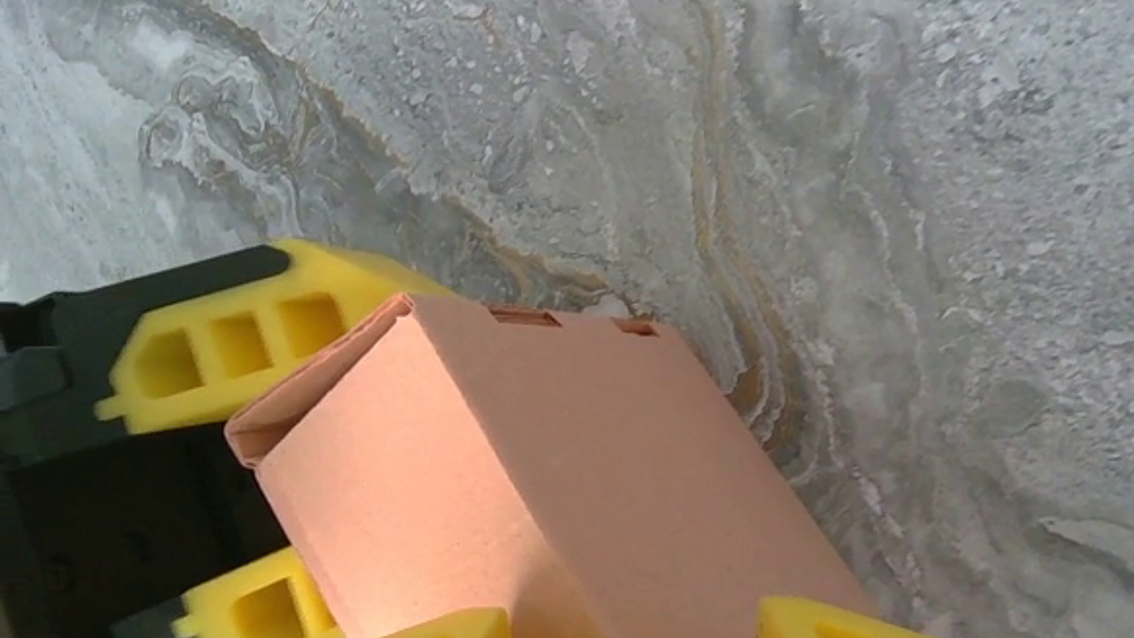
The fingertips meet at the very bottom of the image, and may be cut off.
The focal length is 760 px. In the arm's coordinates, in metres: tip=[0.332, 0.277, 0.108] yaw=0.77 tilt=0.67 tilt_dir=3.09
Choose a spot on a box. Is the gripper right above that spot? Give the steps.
Box: pixel (565, 504)
Where the gripper would land: (635, 635)
Offset right in the image: about -0.012 m
Offset up in the image: about 0.015 m
Image right, in the arm's axes = (cos(yaw), sin(yaw)) = (cos(0.77), sin(0.77)) = (0.718, 0.696)
Image up, in the arm's axes = (-sin(yaw), cos(yaw)) = (-0.696, 0.718)
Move = offset right * image right + offset up * image up = -0.012 * (0.718, 0.696) + 0.015 * (-0.696, 0.718) = (-0.019, 0.002) m
Target = tip + move = (0.332, 0.277) + (-0.019, 0.002) = (0.313, 0.279) m
Distance to move = sqrt((-0.019)^2 + 0.002^2) = 0.019 m
Lined up (within 0.02 m)? 0.019 < 0.02, so yes
